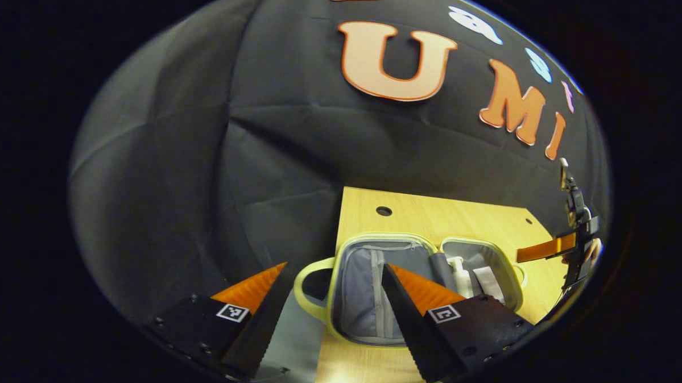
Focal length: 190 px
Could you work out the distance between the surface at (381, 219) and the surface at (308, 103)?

I'd say 46.2 cm.

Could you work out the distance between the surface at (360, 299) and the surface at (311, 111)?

I'd say 54.2 cm.

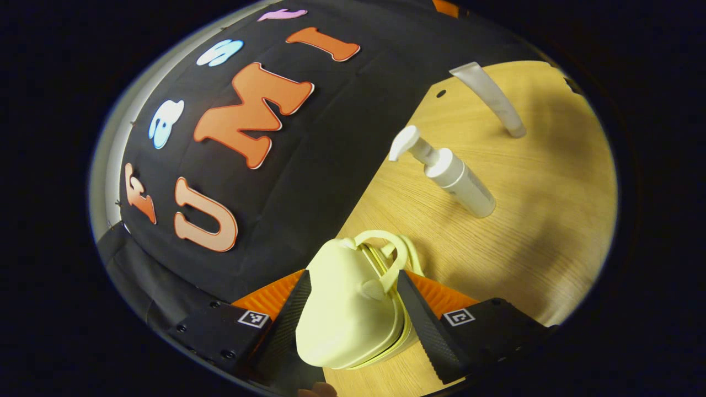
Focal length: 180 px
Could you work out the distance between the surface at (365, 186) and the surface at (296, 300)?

I'd say 58.2 cm.

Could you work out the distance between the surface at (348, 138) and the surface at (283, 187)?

I'd say 29.5 cm.

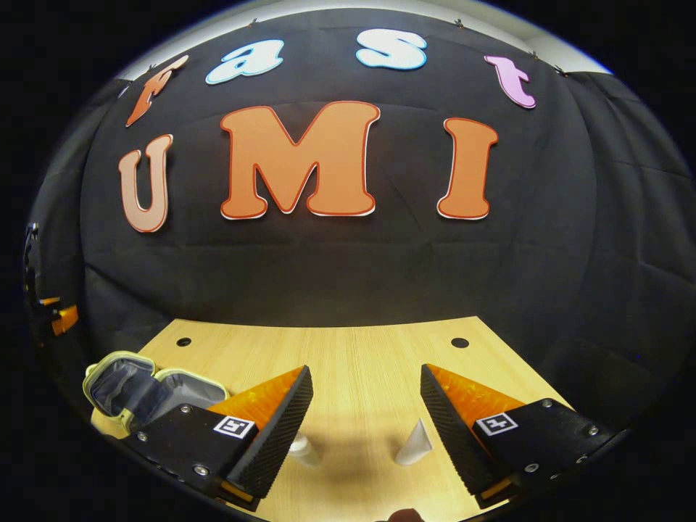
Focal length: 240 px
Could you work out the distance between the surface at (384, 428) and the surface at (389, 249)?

I'd say 44.9 cm.

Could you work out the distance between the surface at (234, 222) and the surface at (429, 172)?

I'd say 46.6 cm.

